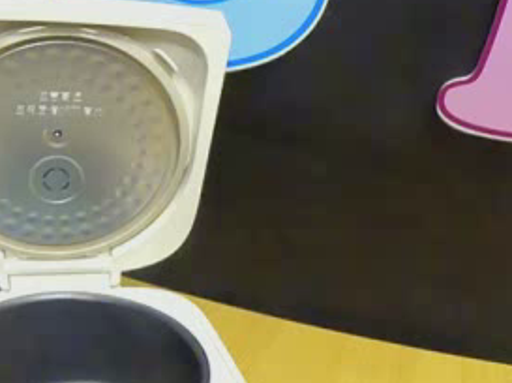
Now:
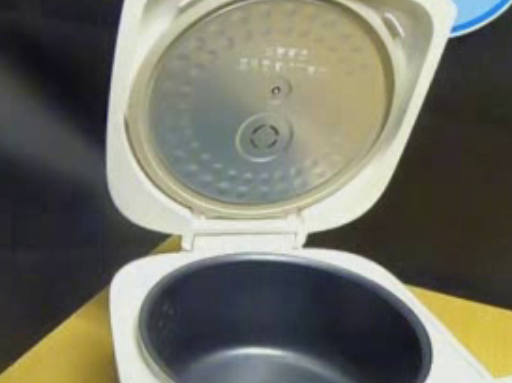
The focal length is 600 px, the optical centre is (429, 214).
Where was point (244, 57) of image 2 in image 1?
[20, 103]
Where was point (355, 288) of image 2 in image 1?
[149, 323]
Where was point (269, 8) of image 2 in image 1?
[35, 55]
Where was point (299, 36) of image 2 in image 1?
[69, 79]
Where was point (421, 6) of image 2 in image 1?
[190, 38]
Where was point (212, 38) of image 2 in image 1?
out of view
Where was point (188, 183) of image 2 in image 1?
out of view
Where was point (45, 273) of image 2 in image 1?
out of view
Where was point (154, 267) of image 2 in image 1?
out of view
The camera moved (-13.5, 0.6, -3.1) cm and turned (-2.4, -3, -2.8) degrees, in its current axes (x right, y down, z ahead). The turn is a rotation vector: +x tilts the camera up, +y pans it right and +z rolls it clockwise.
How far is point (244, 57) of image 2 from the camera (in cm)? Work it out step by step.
In image 1: (20, 103)
Lens distortion: too large to triangulate
Estimated depth ~ 38.6 cm
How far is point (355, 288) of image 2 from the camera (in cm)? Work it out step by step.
In image 1: (149, 323)
Lens distortion: too large to triangulate
Estimated depth ~ 48.2 cm
